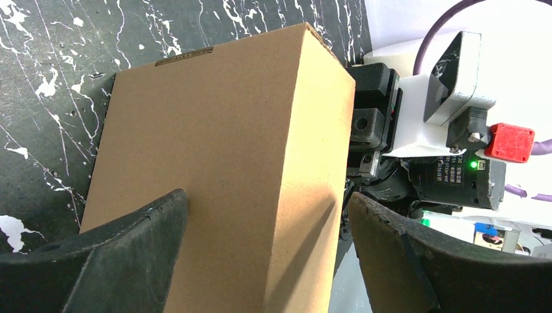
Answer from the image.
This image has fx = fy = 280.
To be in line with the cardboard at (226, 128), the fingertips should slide 0.02 metres to the left.
